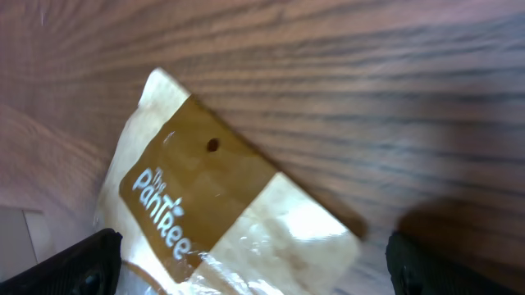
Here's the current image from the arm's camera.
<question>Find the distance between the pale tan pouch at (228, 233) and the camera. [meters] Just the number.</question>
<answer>0.130</answer>
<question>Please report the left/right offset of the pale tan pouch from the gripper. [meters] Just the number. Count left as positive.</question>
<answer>0.016</answer>
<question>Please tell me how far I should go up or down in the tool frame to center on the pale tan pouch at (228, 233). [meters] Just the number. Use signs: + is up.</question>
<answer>-0.022</answer>
